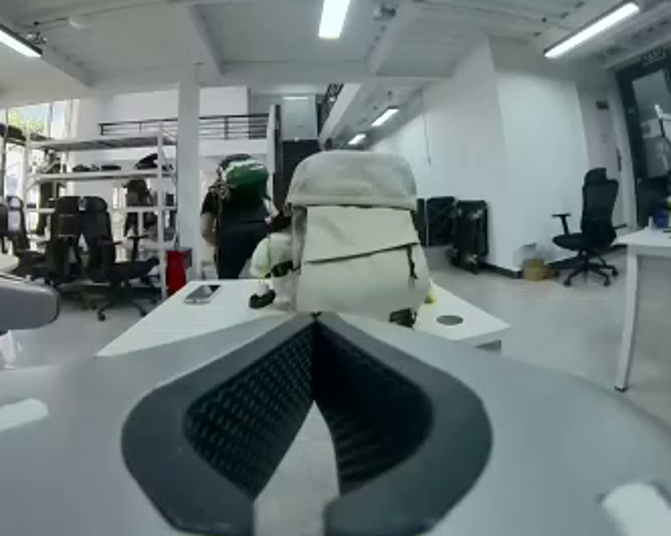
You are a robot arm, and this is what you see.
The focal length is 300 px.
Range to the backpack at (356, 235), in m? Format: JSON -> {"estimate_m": 0.612}
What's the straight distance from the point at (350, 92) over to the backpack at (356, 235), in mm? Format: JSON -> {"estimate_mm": 4383}
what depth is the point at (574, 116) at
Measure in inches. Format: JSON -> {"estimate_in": 118.9}
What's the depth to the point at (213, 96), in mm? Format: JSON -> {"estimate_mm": 4160}
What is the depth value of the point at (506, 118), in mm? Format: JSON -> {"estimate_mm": 2872}
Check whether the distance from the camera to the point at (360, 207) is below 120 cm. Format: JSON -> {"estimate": true}
